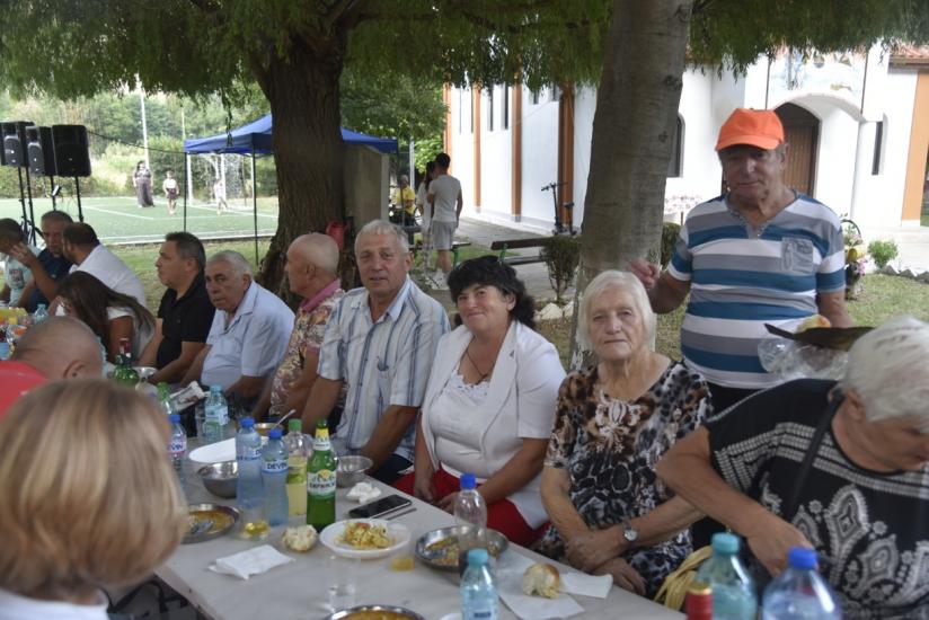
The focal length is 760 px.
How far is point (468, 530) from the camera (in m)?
2.264
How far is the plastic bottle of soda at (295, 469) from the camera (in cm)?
250.6
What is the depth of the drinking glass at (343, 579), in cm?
206.6
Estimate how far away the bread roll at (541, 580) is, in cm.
197.3
